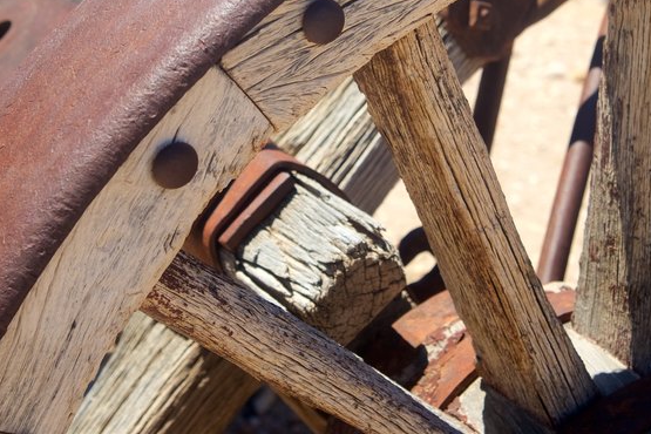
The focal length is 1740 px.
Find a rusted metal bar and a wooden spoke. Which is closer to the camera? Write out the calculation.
Rusted metal bar: pixel (574, 173), depth: about 160.0 cm
Wooden spoke: pixel (648, 143), depth: about 122.3 cm
Compare the depths: 122.3 < 160.0
Closer to the camera: wooden spoke
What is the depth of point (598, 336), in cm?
130.3
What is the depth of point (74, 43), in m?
0.99
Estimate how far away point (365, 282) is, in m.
1.26
